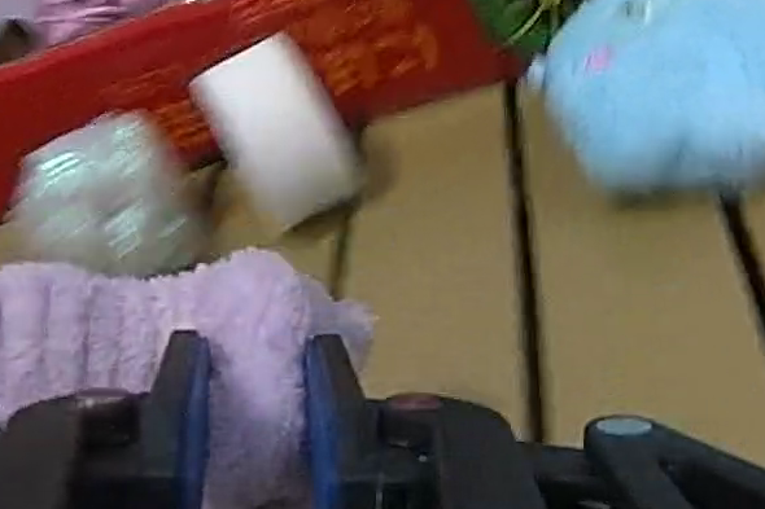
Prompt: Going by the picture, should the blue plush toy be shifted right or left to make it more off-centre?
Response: right

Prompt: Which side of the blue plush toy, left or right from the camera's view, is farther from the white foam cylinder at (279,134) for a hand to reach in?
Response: right

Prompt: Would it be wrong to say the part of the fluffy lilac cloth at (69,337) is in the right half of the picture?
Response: yes

